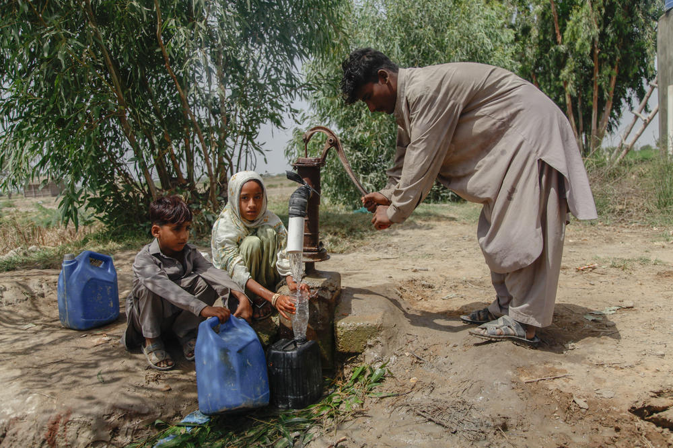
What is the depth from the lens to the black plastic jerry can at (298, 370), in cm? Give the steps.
Opposite edges: (293, 339), (293, 409)
Actual size parallel to the image plane ≈ 36.3 cm
Apparent size = 409 − 339 = 70 px
Focal length ≈ 480 px
Distance from the camera = focal length × actual size / apparent size = 480 × 36.3 / 70 = 248.9 cm
